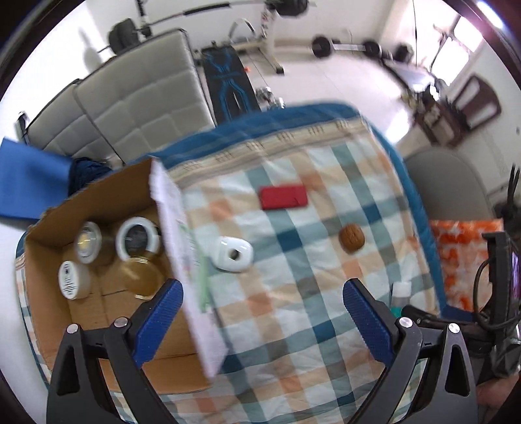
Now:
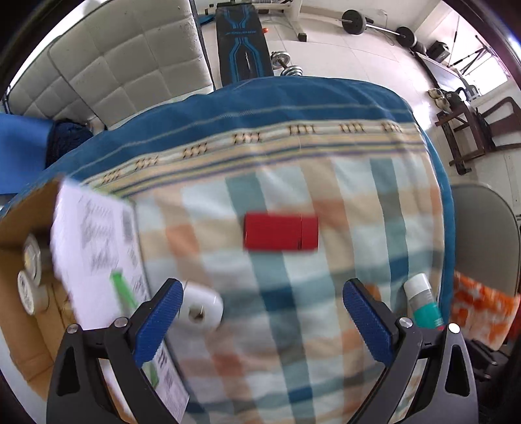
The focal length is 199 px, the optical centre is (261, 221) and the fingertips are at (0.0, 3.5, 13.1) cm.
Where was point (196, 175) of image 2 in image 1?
[226, 169]
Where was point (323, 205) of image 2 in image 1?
[306, 177]
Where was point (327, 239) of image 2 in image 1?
[313, 198]
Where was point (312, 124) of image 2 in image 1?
[289, 130]
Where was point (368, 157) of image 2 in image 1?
[330, 145]
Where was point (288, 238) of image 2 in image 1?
[288, 199]
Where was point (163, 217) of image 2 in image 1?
[206, 197]
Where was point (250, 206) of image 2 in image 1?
[262, 183]
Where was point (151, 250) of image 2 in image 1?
[198, 220]
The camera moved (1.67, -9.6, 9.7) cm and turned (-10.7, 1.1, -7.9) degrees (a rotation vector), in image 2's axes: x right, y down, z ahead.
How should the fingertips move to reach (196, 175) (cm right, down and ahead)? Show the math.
Match in image 1: (226, 169)
Lens distortion: small
Without the rotation = (226, 169) rotated by (10.7, -1.1, 7.9) degrees = (230, 122)
Shift in y = 122 - 175 = -53 px
Pixels from centre = 122 - 221 = -99 px
Depth = (focal length * move down - pixels from centre * move ahead) / shift = (199 * (-9.6) - (-99) * 9.7) / (-53) = (-1910.4 - (-960.3)) / (-53) = -950.1 / (-53) = 17.9 cm
Right of the camera ≈ -6.2 cm
Down from the camera ≈ -4.3 cm
From the fingertips = (right, down, depth) - fingertips = (-6.2, -4.3, 17.9) - (0.0, 3.5, 13.1) = (-6.2, -7.8, 4.8) cm
Between the fingers? no
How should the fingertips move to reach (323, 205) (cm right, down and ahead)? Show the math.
Match in image 1: (306, 177)
Lens distortion: small
Without the rotation = (306, 177) rotated by (10.7, -1.1, 7.9) degrees = (313, 143)
Shift in y = 143 - 205 = -62 px
Pixels from centre = 143 - 221 = -78 px
Depth = (focal length * move down - pixels from centre * move ahead) / shift = (199 * (-9.6) - (-78) * 9.7) / (-62) = (-1910.4 - (-756.6)) / (-62) = -1153.8 / (-62) = 18.6 cm
Right of the camera = (x - centre x) * depth / focal length = (323 - 261) * 18.6 / 199 = 5.8 cm
Down from the camera = (y - centre y) * depth / focal length = (205 - 221) * 18.6 / 199 = -1.5 cm
From the fingertips = (right, down, depth) - fingertips = (5.8, -1.5, 18.6) - (0.0, 3.5, 13.1) = (5.8, -5.0, 5.5) cm
Between the fingers? no
